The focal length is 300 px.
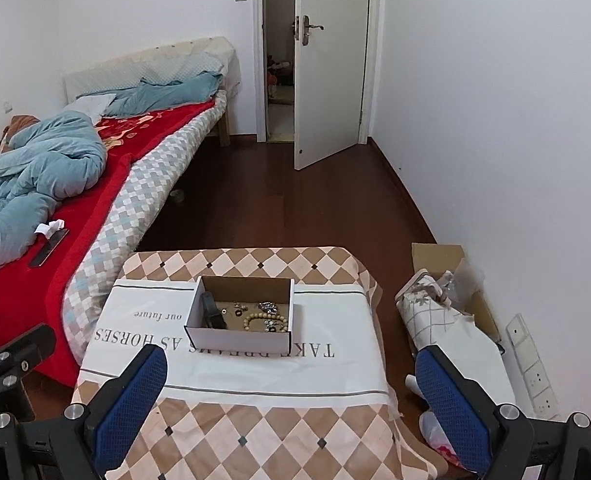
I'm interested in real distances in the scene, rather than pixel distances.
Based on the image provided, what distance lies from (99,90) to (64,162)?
1.763 m

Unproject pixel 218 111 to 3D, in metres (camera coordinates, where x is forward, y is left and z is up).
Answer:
(1.820, 0.501, 0.863)

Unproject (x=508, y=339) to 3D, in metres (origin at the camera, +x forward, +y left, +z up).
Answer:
(0.752, -0.692, -0.306)

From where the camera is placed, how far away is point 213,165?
2.125 meters

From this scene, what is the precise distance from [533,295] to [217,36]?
2.485 m

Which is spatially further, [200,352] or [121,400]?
[200,352]

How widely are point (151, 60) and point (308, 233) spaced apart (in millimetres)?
1894

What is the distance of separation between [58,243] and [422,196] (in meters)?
1.625

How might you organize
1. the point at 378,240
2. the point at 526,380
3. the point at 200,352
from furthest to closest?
1. the point at 378,240
2. the point at 526,380
3. the point at 200,352

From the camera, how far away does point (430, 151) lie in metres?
1.391

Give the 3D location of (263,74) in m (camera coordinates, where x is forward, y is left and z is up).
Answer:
(2.122, 0.246, 1.322)

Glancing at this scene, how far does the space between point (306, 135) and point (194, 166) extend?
86.4 centimetres

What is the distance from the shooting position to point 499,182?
0.851 m

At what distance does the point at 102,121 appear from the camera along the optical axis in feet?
5.789

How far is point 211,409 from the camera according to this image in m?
0.416

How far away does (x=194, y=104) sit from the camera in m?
1.773

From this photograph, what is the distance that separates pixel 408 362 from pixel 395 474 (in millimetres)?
674

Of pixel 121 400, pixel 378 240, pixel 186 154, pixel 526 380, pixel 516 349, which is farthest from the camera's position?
pixel 378 240

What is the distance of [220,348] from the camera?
50.1cm

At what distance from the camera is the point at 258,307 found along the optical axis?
58.6 centimetres

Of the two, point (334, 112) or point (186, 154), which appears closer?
point (186, 154)

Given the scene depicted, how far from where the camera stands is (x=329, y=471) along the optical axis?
34.2cm

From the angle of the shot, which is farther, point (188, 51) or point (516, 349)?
point (188, 51)
